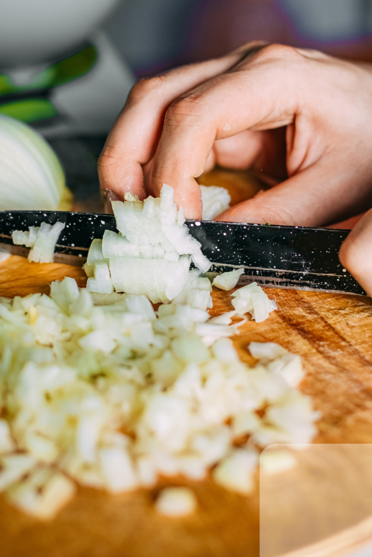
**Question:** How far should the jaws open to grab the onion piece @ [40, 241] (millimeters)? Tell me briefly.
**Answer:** Just about 15 millimeters.

